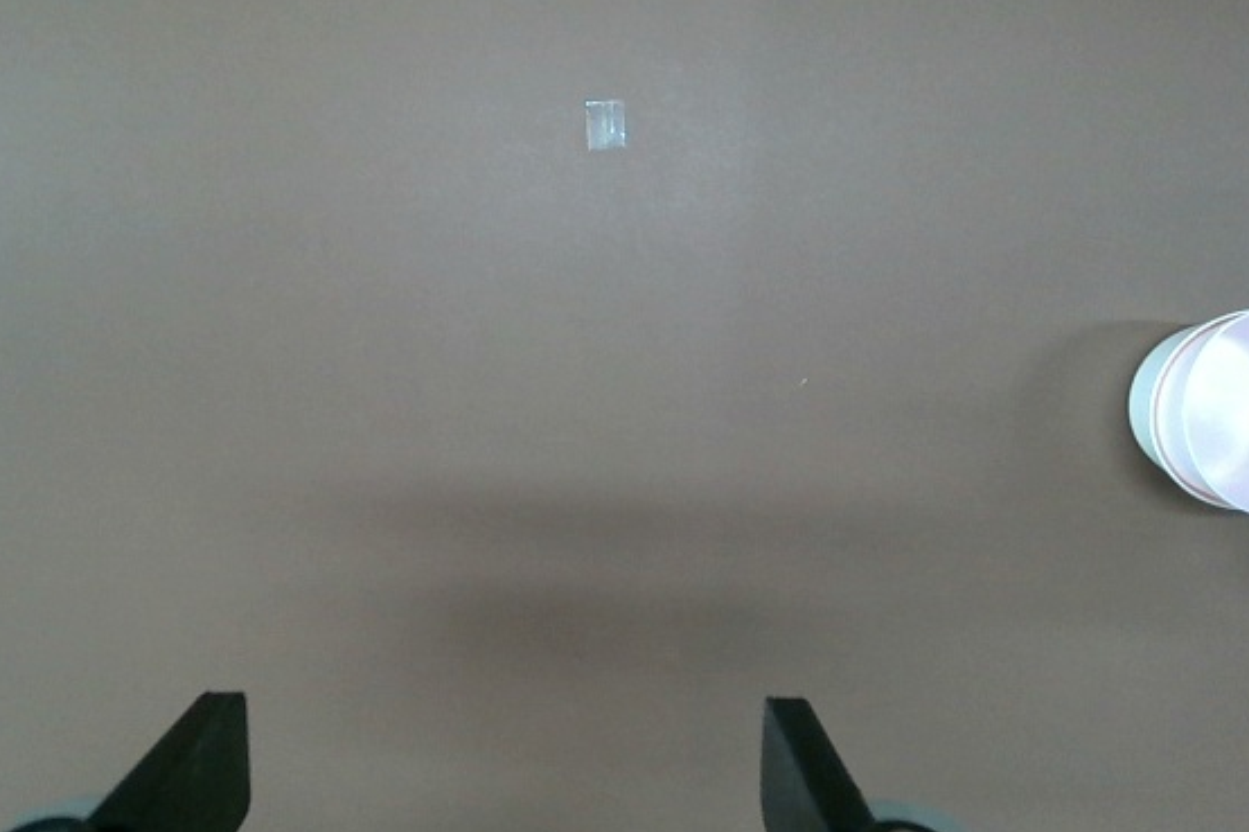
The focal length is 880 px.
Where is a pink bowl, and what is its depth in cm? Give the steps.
Pixel: (1214, 411)
Endpoints: (1202, 325), (1202, 501)
Span in pixels = 501 - 325 = 176 px
Actual span: about 10.3 cm
Depth = focal length * actual span / span in pixels = 880 * 10.3 / 176 = 51.5 cm
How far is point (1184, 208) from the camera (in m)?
0.535
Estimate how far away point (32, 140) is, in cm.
57.8
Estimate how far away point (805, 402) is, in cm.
56.2
